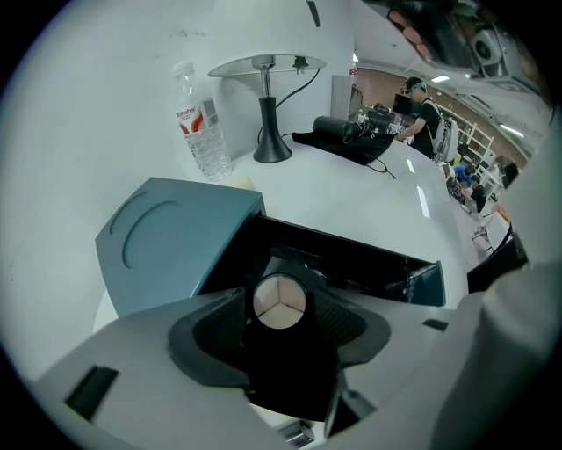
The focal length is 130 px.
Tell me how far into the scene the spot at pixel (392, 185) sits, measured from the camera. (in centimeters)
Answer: Somewhere near 22.2 cm.
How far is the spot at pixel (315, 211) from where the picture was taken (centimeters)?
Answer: 19.1 cm, roughly.
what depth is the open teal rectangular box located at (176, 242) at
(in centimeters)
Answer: Estimated at 8.9 cm.
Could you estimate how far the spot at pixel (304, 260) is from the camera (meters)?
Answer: 0.138 m from the camera.
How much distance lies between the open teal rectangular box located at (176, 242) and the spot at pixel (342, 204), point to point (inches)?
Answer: Somewhere around 8.4 in.
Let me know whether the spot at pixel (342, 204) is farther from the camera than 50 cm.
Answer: No
